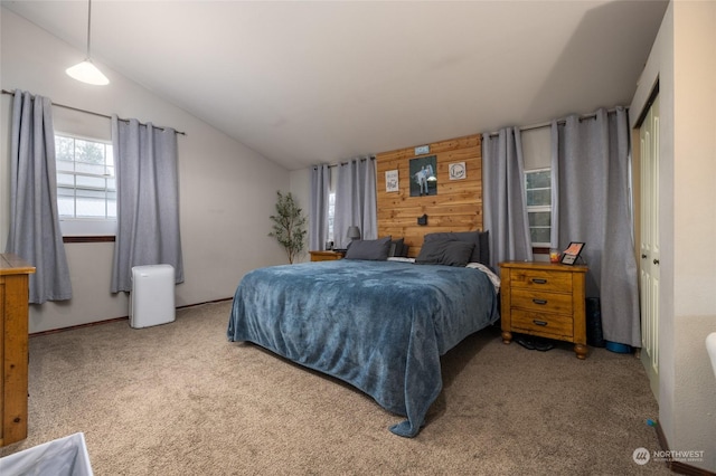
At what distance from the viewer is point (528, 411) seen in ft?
5.82

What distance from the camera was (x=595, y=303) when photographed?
281 centimetres

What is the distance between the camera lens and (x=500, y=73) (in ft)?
8.81

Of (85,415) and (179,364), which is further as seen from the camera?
(179,364)

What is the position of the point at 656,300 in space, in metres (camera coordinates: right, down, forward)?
(1.96, 0.41, 2.09)

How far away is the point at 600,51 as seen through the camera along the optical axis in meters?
2.29

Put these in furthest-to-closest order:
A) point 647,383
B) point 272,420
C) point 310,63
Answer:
point 310,63 > point 647,383 > point 272,420

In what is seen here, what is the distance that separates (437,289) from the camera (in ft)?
6.60

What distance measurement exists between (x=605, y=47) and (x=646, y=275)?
169cm

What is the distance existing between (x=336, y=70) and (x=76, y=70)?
208 cm

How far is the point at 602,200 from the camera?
112 inches

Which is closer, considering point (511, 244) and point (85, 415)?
point (85, 415)

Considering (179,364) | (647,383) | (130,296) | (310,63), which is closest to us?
(647,383)

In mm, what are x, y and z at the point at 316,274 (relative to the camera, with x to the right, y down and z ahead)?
(-341, 296, 2590)

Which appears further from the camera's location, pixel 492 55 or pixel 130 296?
pixel 130 296

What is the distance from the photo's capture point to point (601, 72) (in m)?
2.46

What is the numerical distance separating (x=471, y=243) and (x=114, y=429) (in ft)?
10.3

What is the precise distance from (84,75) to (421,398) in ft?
11.0

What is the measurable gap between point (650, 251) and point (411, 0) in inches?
95.3

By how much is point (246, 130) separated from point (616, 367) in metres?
4.92

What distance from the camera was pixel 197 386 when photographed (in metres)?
2.13

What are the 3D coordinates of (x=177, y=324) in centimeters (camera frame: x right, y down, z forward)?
(-206, 99, 364)

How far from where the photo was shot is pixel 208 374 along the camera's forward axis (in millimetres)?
2301
